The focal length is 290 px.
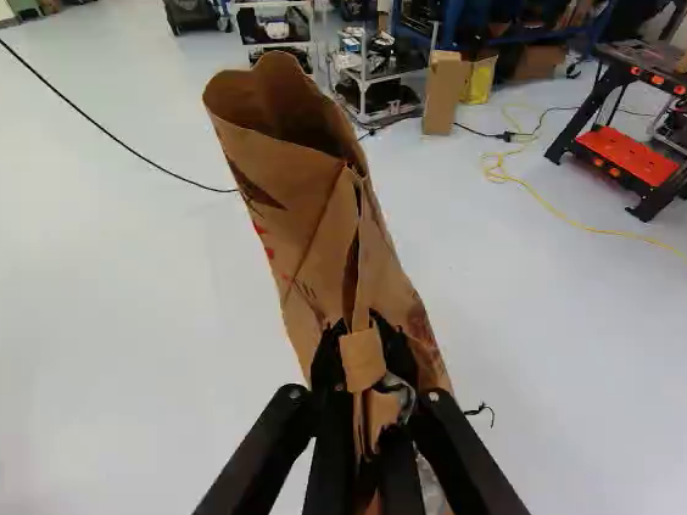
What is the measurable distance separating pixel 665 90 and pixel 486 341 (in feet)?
4.592

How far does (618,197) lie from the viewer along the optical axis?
63.36 inches

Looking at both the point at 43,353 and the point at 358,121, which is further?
the point at 358,121

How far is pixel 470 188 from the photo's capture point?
167.6 cm

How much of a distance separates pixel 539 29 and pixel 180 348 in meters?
3.341

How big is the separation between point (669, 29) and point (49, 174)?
5.561m

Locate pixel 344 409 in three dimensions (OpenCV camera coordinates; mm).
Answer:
(0, 64, 118)

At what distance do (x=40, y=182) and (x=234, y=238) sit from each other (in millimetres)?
1342

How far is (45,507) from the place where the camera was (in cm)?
80.0

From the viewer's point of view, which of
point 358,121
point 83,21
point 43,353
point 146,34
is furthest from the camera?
point 83,21

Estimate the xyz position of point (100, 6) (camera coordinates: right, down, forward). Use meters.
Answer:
(-3.710, -3.838, 4.644)

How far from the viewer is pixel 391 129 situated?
2.100 m

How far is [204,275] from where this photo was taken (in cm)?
132.8

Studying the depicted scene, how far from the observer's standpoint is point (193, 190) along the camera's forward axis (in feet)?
5.649

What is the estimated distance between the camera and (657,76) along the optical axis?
1.191 metres

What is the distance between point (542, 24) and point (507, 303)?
2576mm

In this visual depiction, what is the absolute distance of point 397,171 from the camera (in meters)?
1.788

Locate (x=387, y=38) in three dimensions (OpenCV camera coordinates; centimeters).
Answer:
(33.2, -161.8, 218.2)

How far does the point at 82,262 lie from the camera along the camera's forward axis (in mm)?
1395

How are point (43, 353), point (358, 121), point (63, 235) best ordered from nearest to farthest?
1. point (43, 353)
2. point (63, 235)
3. point (358, 121)

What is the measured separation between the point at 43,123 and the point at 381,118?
251.5 centimetres

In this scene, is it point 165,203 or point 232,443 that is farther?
point 165,203

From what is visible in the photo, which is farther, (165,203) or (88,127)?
(88,127)
